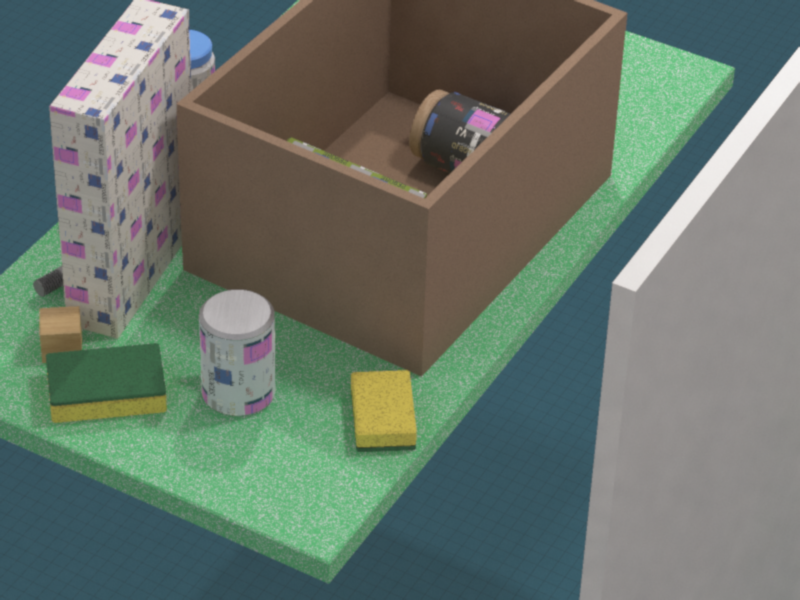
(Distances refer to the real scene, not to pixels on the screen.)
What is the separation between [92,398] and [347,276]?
0.932 ft

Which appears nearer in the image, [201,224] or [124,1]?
[201,224]

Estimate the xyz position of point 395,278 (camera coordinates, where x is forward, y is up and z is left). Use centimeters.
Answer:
(255.6, 2.1, 0.4)

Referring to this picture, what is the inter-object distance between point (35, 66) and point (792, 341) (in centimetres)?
230.3

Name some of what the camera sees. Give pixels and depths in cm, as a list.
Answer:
- sponge [106, 382]: 255.6 cm
- can [237, 352]: 250.5 cm

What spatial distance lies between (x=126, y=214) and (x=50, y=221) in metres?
1.668

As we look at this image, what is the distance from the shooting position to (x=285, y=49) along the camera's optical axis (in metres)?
2.723

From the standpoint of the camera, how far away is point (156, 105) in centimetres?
258.7

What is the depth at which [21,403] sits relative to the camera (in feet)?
8.442

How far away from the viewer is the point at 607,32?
2704 mm

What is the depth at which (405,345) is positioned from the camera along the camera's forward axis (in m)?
2.604

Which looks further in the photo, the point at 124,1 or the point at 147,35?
the point at 124,1

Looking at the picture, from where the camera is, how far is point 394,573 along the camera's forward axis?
3.649 metres

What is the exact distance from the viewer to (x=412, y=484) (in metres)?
3.784

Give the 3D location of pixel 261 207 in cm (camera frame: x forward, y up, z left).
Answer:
(260.8, 9.4, 14.1)

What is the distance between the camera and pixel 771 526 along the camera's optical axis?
108.57 inches

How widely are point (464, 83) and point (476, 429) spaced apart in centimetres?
106.7

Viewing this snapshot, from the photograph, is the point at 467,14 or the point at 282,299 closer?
the point at 282,299
